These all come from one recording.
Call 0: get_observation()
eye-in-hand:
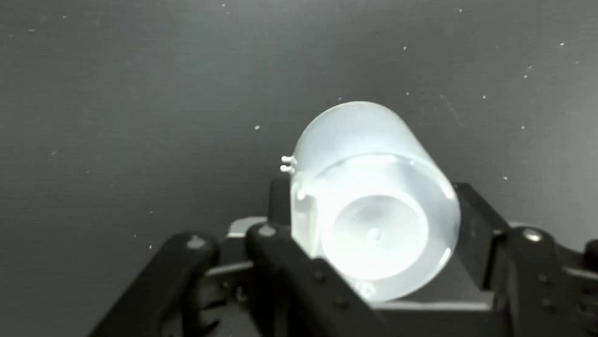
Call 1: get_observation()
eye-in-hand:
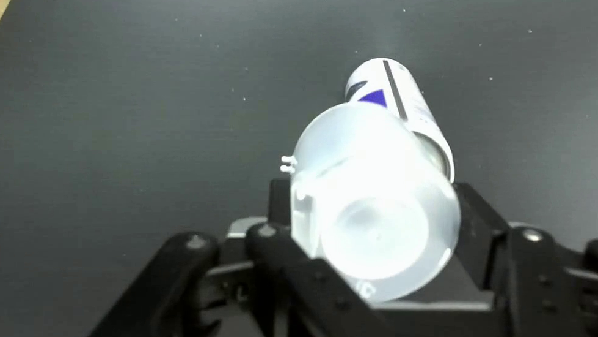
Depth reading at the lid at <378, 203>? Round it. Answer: 15 cm
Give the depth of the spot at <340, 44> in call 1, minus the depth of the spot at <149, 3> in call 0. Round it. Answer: 13 cm
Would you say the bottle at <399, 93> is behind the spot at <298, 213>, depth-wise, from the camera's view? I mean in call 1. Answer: yes
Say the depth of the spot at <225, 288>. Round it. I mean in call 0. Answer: 12 cm
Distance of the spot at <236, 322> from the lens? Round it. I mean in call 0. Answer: 35 cm
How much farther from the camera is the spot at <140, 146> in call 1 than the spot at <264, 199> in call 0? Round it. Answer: 14 cm
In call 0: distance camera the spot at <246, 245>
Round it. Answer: 12 cm
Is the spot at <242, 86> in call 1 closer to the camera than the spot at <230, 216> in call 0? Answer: no
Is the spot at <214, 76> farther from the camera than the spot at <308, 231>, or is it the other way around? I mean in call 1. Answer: the spot at <214, 76>
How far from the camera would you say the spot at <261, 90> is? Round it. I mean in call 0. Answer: 27 cm
